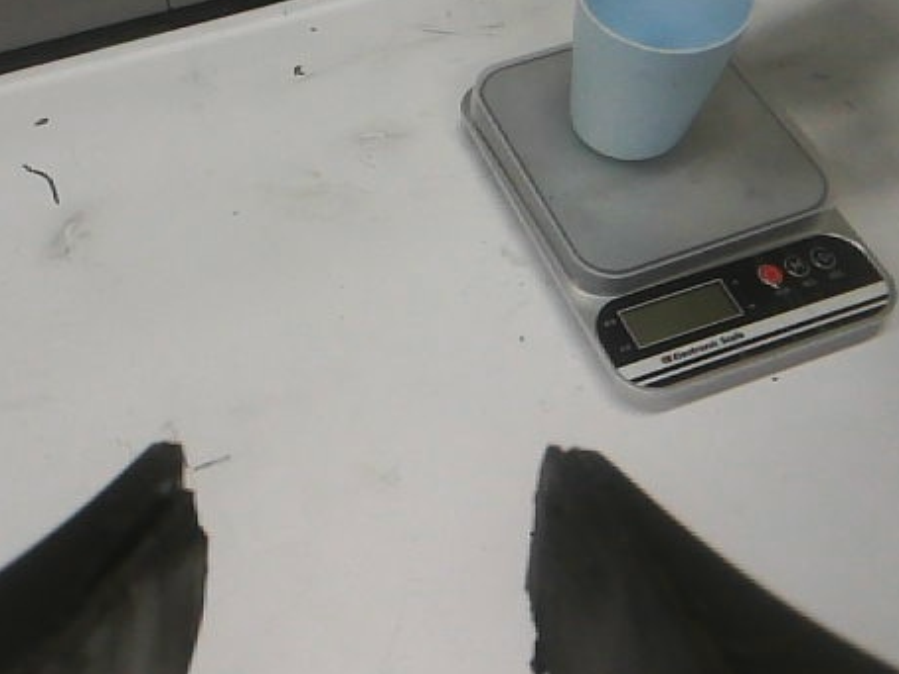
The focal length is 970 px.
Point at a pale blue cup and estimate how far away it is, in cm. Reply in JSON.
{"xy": [662, 0], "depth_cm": 45.8}
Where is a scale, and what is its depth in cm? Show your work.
Location: (702, 261)
Edges: (554, 273), (796, 134)
Size in pixels = √((796 − 554)² + (273 − 134)²) = 279 px
Physical size ≈ 14.3 cm
Distance = focal length × physical size ÷ size in pixels = 970 × 14.3 ÷ 279 = 49.7 cm
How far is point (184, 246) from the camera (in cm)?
49.5
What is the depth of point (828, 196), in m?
0.47
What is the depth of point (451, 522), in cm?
41.2
